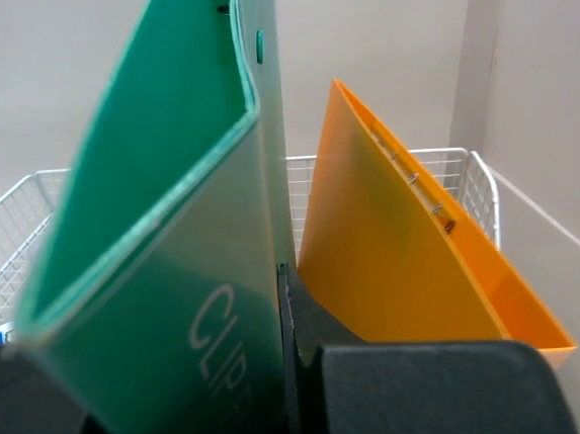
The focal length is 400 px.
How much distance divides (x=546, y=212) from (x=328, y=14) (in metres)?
0.289

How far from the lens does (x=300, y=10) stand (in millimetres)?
383

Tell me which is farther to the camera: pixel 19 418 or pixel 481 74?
pixel 481 74

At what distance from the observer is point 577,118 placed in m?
0.338

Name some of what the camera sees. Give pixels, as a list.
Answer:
- green folder [161, 230]
- orange folder [393, 260]

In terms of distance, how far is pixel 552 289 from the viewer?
40.5 cm

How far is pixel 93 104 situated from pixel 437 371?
43.7 cm

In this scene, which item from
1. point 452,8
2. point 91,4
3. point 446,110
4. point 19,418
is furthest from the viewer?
point 446,110

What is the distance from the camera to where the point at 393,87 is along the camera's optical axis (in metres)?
0.450

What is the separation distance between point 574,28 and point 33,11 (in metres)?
0.452

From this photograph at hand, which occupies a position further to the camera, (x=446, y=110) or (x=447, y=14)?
(x=446, y=110)

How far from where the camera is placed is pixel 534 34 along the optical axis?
36.7 cm

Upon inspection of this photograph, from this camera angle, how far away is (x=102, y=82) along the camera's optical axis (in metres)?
0.384

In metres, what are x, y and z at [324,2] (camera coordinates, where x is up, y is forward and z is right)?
(0.205, 0.383, 0.033)

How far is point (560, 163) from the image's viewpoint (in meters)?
0.366

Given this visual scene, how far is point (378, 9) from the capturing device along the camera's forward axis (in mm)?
397

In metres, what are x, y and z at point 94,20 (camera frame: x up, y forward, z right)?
(0.176, 0.353, -0.175)

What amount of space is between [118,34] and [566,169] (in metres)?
0.425
